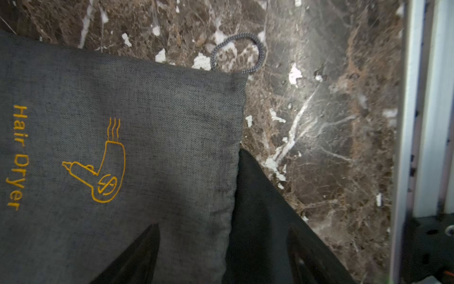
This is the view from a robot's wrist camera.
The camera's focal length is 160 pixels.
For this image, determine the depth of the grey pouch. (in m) 0.14m.
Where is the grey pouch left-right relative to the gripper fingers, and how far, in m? Left: 0.09m.
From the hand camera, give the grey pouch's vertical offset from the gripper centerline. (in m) Up: 0.03m.
